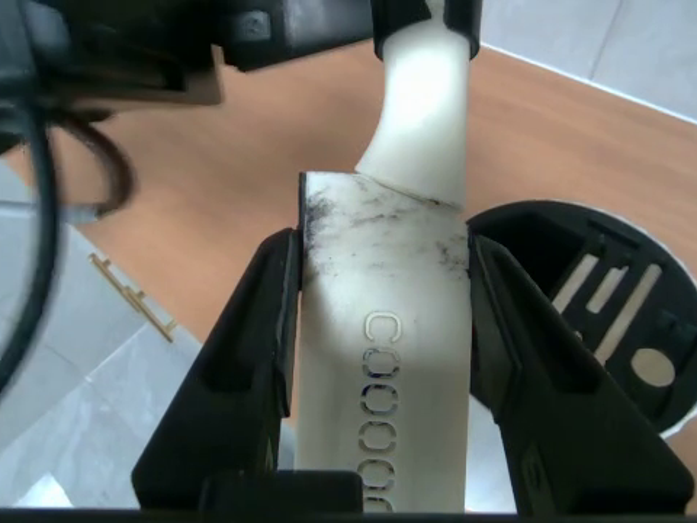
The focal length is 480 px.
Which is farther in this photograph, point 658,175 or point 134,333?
point 134,333

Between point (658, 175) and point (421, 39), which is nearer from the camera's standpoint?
point (421, 39)

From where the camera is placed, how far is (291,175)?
62.3 cm

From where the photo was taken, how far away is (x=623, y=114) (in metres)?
0.652

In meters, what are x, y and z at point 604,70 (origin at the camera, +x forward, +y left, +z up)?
(0.653, -0.354, 0.264)

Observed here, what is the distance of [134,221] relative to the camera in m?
0.592

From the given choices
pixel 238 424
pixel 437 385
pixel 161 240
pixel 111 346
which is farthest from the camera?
pixel 111 346

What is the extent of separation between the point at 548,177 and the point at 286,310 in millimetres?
565

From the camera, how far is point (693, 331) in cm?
23.4

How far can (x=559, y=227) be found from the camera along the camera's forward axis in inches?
10.83

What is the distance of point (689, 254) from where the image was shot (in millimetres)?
498

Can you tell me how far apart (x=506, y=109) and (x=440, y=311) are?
0.631m

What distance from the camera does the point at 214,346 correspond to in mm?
90

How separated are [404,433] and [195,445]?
5.7cm

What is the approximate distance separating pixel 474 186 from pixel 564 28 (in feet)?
0.928

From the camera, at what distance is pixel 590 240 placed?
0.269m

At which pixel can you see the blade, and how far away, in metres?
(388, 276), 0.118 metres

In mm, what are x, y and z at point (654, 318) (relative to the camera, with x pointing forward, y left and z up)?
(241, -156, -29)
